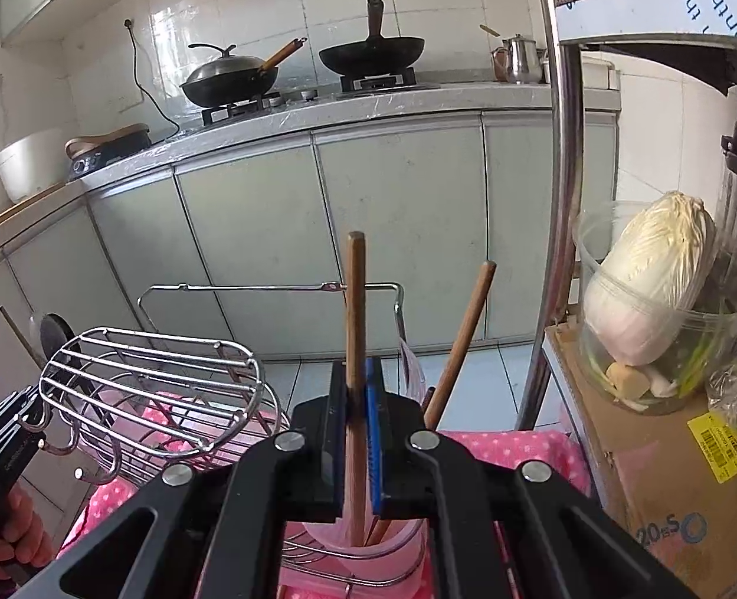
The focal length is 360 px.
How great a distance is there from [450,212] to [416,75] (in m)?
0.660

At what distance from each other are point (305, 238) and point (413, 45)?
2.024 feet

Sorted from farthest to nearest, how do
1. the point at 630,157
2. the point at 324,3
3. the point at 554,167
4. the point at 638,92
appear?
1. the point at 324,3
2. the point at 630,157
3. the point at 638,92
4. the point at 554,167

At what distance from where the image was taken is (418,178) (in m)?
0.811

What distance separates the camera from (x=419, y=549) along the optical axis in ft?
0.660

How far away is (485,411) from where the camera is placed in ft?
3.081

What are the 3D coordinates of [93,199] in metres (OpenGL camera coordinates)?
(-0.856, 0.297, -0.864)

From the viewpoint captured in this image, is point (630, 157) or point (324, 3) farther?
point (324, 3)

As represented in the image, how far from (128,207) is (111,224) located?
0.358 feet

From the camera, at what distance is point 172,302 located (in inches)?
41.94

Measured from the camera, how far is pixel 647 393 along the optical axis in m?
0.287

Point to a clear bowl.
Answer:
(654, 289)

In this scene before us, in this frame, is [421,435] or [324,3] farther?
[324,3]

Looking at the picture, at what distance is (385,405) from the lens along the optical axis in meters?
0.098

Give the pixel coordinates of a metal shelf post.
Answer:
(568, 153)

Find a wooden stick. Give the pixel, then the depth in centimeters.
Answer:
(354, 336), 11.1 centimeters

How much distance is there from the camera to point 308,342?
3.672ft

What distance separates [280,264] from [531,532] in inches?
37.66

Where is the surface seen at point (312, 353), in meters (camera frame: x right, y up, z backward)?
(-0.178, -0.172, -1.145)

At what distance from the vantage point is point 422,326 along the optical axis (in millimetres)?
1058
